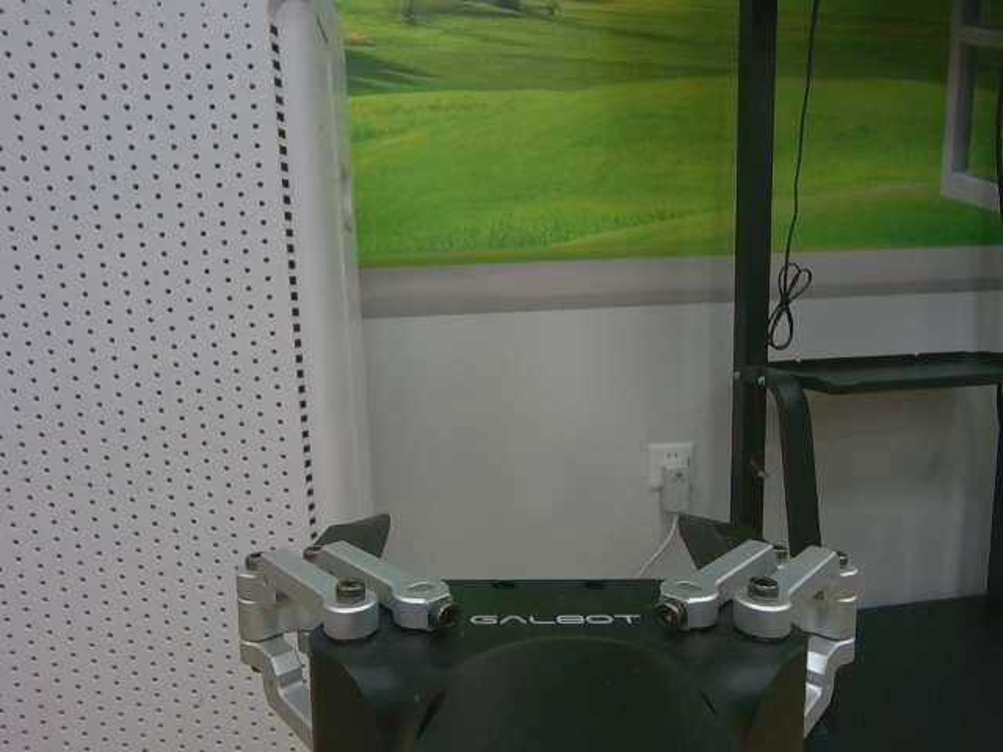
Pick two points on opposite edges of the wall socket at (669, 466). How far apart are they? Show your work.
Actual size ≈ 7.6 cm
Opposite edges: (649, 466), (690, 466)
Size in the image = 690 - 649 = 41 px
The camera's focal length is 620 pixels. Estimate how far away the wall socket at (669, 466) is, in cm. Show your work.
Distance from the camera = focal length * actual size / size in the image = 620 * 7.6 / 41 = 114.9 cm
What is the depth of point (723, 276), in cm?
112.0
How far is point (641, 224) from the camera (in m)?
1.093
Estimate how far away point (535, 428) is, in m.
1.129
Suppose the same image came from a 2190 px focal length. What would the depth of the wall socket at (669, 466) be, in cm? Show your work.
Distance from the camera = focal length * actual size / size in the image = 2190 * 7.6 / 41 = 406.0 cm
